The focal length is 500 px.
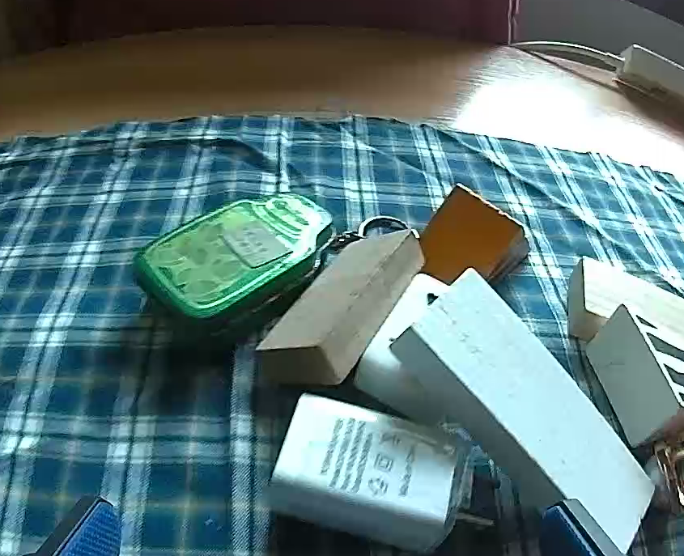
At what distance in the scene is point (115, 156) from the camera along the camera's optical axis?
22.3cm

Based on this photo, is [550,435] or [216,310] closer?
[550,435]

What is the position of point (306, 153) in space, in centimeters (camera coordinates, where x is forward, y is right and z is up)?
(22.9, -1.6, 5.9)

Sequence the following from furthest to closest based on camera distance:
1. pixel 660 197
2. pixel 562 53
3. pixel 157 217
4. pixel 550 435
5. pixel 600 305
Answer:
pixel 562 53 > pixel 660 197 > pixel 157 217 > pixel 600 305 > pixel 550 435

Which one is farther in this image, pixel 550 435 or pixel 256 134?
pixel 256 134

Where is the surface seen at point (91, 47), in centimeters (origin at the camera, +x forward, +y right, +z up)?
(34.1, -19.9, 19.7)

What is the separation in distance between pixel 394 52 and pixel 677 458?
32.3cm

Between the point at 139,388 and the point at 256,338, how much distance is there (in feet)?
0.130

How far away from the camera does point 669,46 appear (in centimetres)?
56.4

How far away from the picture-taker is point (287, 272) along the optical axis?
15.3 centimetres

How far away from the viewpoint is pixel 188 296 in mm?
141

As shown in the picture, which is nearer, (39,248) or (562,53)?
(39,248)

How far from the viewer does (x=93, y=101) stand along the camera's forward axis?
0.269m

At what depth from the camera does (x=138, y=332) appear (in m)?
0.154

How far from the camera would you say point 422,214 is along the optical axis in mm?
210

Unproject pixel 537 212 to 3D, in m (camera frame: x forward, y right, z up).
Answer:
(0.222, 0.092, 0.033)

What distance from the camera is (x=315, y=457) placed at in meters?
0.111

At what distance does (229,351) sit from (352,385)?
0.131 feet

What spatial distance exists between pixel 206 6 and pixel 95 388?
0.389 m

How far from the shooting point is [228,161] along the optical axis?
0.719 ft

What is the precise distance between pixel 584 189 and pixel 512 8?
0.254 m

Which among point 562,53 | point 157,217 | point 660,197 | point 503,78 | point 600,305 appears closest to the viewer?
point 600,305

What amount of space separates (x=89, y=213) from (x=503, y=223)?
0.166m
